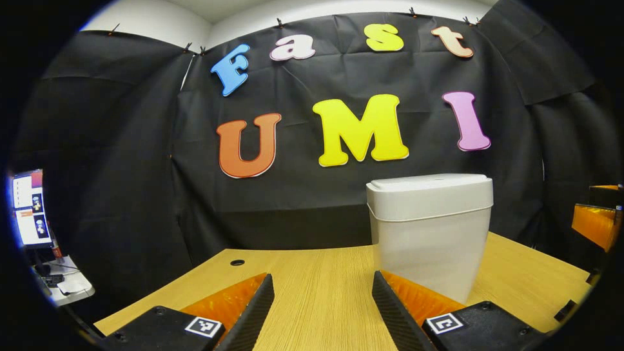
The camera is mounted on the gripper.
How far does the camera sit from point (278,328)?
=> Depth: 10.6 inches.
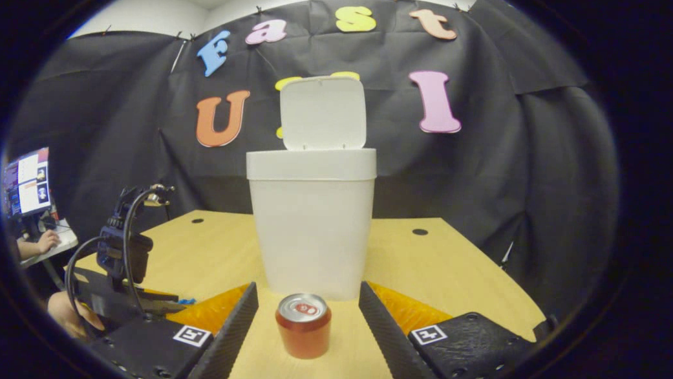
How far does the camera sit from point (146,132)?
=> Depth: 27.7 inches.
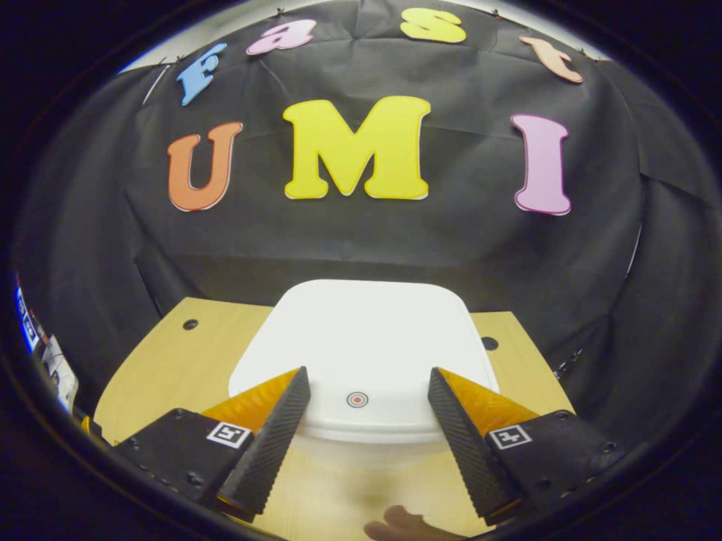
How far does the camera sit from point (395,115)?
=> Depth: 17.4 inches.
